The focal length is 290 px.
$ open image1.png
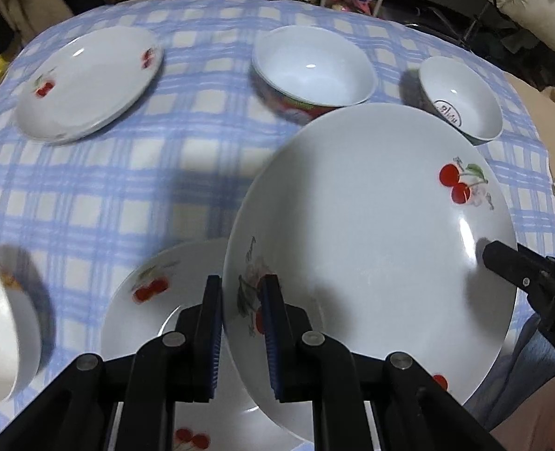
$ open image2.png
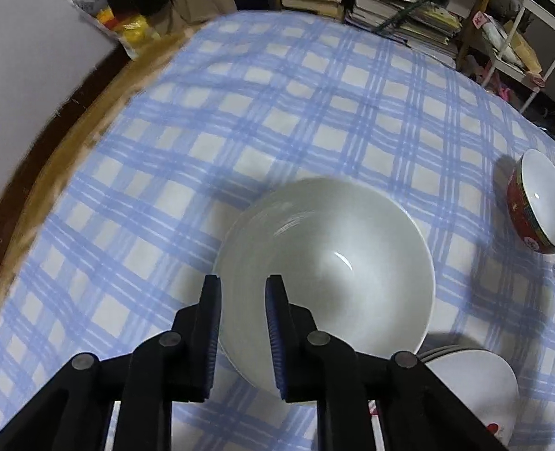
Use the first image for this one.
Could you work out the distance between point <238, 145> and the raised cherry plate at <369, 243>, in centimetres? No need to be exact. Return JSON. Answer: {"result_cm": 14}
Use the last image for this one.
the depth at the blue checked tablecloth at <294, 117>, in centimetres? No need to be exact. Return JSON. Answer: {"result_cm": 27}
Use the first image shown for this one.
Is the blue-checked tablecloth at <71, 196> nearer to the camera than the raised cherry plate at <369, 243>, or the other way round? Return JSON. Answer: {"result": "raised cherry plate"}
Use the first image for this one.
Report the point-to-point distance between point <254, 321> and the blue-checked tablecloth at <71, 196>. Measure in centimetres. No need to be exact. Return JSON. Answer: {"result_cm": 21}
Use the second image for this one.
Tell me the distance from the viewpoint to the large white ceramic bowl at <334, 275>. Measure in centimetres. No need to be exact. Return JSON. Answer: {"result_cm": 20}
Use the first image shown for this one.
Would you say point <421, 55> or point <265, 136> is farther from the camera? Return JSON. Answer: {"result": "point <421, 55>"}
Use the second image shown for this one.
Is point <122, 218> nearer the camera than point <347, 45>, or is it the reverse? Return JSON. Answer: {"result": "point <122, 218>"}
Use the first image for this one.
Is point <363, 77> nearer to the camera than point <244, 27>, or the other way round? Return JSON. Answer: {"result": "point <363, 77>"}
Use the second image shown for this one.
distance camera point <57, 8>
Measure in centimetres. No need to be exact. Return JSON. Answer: {"result_cm": 51}
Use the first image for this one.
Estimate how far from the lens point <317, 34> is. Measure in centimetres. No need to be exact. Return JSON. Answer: {"result_cm": 24}
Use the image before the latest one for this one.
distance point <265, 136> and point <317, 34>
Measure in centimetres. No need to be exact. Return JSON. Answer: {"result_cm": 12}
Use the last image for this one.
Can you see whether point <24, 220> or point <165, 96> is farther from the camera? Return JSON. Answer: {"result": "point <24, 220>"}
